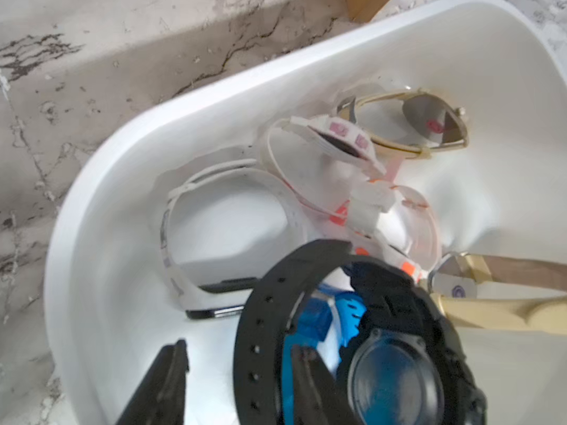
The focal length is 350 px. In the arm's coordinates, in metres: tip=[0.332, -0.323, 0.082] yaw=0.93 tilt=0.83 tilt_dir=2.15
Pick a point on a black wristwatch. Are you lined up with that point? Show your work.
Black wristwatch: pixel (407, 347)
Going straight down, the gripper lands at: (186, 331)
Error right in the picture ~ 0.066 m
Error up in the picture ~ -0.002 m
Picture right, in the arm's axes = (cos(yaw), sin(yaw)) = (cos(0.93), sin(0.93)) = (0.598, 0.802)
Picture up, in the arm's axes = (-sin(yaw), cos(yaw)) = (-0.802, 0.598)
Move = error right * picture right + error up * picture up = 0.066 * (0.598, 0.802) + (-0.002) * (-0.802, 0.598) = (0.041, 0.052) m
Goal = tip + move = (0.332, -0.323) + (0.041, 0.052) = (0.373, -0.271) m
Length of the move = sqrt(0.041**2 + 0.052**2) = 0.066 m
Lined up (within 0.02 m)? 0.066 >= 0.02, so no
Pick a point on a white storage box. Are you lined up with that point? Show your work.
White storage box: pixel (527, 196)
Going straight down, the gripper lands at: (186, 331)
Error right in the picture ~ 0.194 m
Error up in the picture ~ 0.062 m
Picture right, in the arm's axes = (cos(yaw), sin(yaw)) = (cos(0.93), sin(0.93)) = (0.598, 0.802)
Picture up, in the arm's axes = (-sin(yaw), cos(yaw)) = (-0.802, 0.598)
Move = error right * picture right + error up * picture up = 0.194 * (0.598, 0.802) + 0.062 * (-0.802, 0.598) = (0.066, 0.193) m
Goal = tip + move = (0.332, -0.323) + (0.066, 0.193) = (0.398, -0.130) m
Length of the move = sqrt(0.066**2 + 0.193**2) = 0.204 m
Lined up (within 0.02 m)? 0.204 >= 0.02, so no
